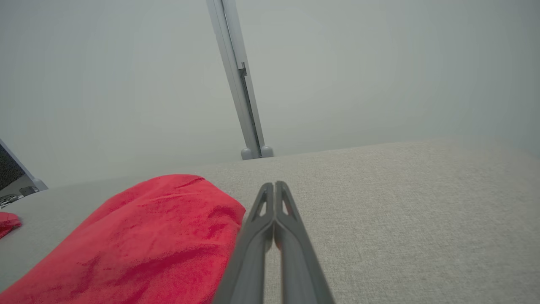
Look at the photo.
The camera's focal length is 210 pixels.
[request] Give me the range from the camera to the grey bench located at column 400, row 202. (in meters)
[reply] Estimated at 0.238 meters.
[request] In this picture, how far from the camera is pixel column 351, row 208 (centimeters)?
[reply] 24.2 centimeters from the camera.
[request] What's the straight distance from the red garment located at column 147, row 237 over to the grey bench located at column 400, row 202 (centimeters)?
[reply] Around 26.3 centimeters.
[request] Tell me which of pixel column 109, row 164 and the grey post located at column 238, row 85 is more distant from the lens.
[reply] I think pixel column 109, row 164.
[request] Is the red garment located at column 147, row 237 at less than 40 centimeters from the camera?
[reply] yes
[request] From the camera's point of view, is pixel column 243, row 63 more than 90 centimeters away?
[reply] no
